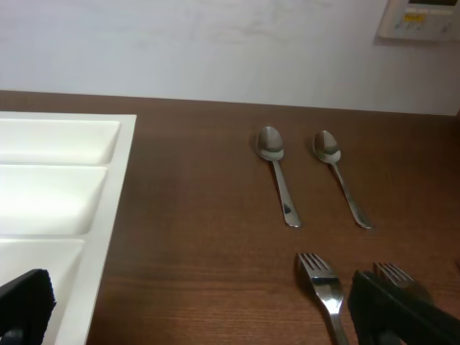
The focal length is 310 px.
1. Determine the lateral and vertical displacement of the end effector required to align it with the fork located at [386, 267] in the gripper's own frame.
right: 18.5 centimetres, then down: 14.2 centimetres
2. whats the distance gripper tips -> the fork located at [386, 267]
28.7 centimetres
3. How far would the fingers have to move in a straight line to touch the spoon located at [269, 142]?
38.4 centimetres
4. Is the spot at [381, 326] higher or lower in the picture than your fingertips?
lower
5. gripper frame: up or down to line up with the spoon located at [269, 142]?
down
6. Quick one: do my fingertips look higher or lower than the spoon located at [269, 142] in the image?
lower
